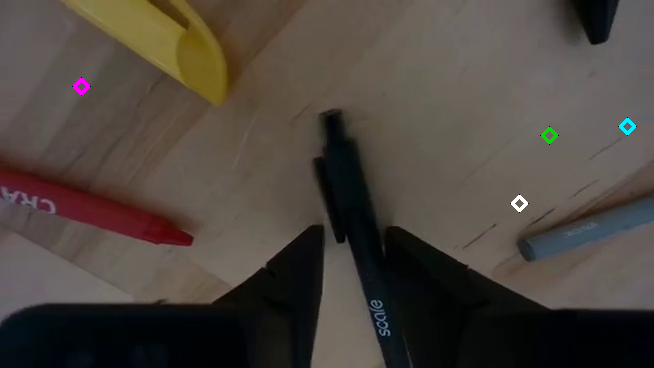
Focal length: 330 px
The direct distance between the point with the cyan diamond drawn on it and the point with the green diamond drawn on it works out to 2.5cm.
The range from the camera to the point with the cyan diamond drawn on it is 10.0cm.
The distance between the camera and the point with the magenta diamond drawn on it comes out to 8.1cm.
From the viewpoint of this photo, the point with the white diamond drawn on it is 10.8cm away.
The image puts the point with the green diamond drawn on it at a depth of 9.9cm.
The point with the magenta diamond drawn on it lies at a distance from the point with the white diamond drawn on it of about 13.1cm.
